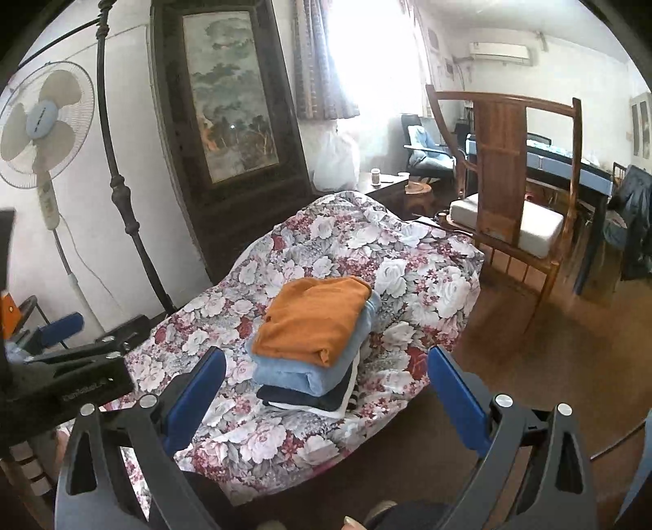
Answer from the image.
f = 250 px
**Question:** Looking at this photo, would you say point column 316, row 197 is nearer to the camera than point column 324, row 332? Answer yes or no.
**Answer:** No.

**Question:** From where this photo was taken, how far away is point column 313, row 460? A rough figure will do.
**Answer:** 37 cm.

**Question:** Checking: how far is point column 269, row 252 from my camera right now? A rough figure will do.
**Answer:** 80 cm.

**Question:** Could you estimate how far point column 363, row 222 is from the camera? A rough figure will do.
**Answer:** 74 cm.

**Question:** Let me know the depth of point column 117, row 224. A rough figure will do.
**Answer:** 83 cm.

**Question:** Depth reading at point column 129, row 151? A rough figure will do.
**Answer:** 75 cm.

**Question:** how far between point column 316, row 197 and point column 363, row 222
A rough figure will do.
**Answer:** 57 cm.

